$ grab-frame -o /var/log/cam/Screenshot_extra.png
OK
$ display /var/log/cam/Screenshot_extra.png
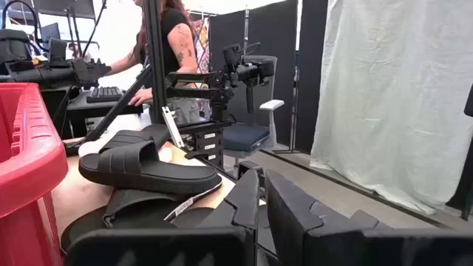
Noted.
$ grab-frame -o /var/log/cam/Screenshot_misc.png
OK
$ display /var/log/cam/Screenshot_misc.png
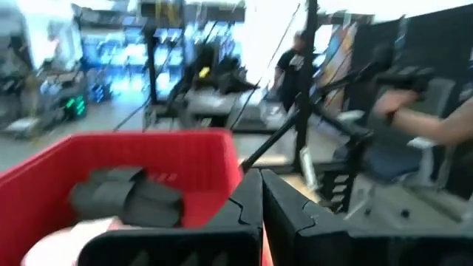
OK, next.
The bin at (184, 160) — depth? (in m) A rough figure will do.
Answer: 0.7
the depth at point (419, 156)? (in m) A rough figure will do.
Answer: 1.8
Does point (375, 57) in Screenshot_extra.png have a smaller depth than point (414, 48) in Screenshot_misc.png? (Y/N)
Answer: Y
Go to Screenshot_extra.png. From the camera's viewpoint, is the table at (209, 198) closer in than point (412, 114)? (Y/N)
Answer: Y
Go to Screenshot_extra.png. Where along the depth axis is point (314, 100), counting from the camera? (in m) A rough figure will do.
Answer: 2.6
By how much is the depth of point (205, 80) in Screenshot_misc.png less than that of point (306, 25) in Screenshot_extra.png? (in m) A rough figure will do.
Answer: 1.8
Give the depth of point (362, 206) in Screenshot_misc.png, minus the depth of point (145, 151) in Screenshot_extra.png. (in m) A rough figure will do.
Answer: 1.7
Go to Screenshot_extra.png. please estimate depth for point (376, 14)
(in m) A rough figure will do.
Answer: 1.9
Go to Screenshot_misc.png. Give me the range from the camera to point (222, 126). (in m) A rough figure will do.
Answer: 1.3
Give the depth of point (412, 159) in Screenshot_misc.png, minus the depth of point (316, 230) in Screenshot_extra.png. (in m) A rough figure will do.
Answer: 1.8
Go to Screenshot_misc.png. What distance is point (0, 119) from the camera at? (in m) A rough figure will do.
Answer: 3.5
